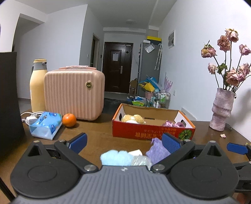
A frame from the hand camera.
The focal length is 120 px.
* **the point at (145, 56) rearward offset from the tissue pack @ (45, 124):** 2.46 metres
* **the pink ribbed case @ (73, 92)/the red cardboard box @ (141, 132) closer to camera:** the red cardboard box
* **direct distance the tan plush toy @ (133, 118)–the red cardboard box @ (141, 132):** 0.09 metres
* **the point at (58, 30) compared to the cream flask @ (37, 85), nearer:** the cream flask @ (37, 85)
* **closest between the point at (217, 117) and the point at (113, 76):** the point at (217, 117)
* **dist the tissue pack @ (45, 124) to the cream flask @ (37, 85):** 0.29 metres
* **camera depth of the point at (44, 88):** 0.48 metres
* **sensor-to-tan plush toy @ (133, 118) distance:** 0.49 metres
